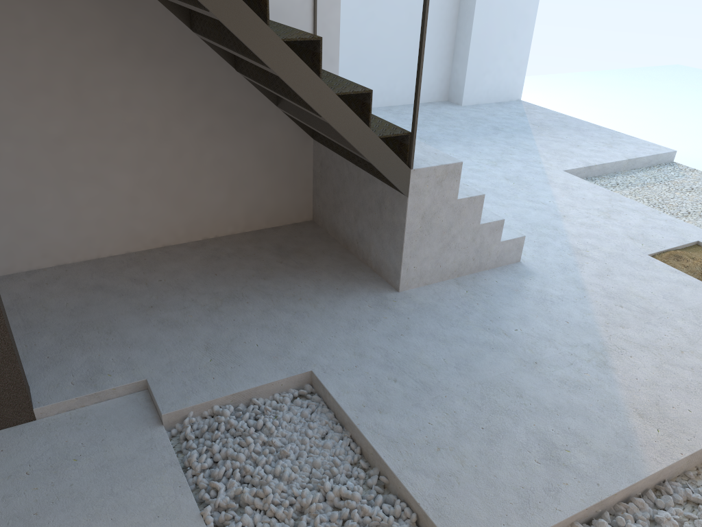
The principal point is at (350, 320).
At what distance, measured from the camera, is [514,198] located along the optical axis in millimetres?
4876

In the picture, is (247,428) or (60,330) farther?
(60,330)

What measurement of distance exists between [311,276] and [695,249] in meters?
2.74

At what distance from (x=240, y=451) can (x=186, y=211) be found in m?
1.95

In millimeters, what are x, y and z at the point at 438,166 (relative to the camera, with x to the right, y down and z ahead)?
(463, -817, 3205)

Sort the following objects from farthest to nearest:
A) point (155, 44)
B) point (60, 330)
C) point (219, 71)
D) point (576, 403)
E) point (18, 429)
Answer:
point (219, 71)
point (155, 44)
point (60, 330)
point (576, 403)
point (18, 429)

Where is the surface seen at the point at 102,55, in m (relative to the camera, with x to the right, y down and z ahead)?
(-1.31, -1.40, 3.20)

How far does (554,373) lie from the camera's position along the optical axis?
9.57 feet

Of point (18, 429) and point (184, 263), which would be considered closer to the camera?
point (18, 429)

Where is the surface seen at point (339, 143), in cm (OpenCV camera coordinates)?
(-6, -94, 320)

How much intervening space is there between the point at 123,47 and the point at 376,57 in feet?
14.1

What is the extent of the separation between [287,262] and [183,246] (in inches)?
28.0

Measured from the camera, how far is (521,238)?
381 cm

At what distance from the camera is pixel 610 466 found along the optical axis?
7.91 feet

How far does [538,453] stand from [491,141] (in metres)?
4.53

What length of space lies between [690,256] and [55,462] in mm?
3951

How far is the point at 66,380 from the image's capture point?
273 cm

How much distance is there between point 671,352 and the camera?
3.11 metres

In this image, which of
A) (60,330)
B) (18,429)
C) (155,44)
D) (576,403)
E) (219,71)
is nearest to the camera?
(18,429)

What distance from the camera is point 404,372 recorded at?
9.44 feet

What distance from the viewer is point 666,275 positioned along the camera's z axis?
3840 millimetres

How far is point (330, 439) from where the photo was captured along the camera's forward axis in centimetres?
259

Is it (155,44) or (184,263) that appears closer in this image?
(155,44)
